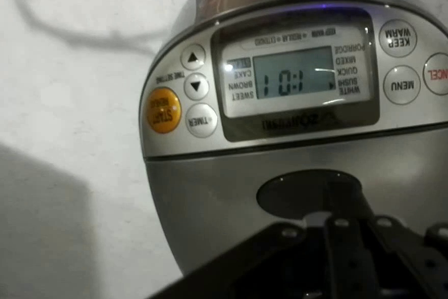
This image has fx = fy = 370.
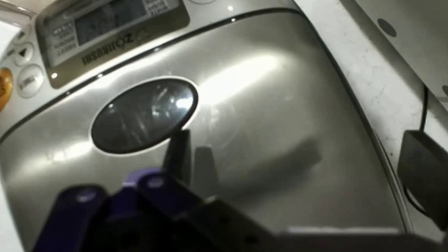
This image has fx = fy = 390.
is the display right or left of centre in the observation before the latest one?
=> right
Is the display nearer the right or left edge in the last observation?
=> left
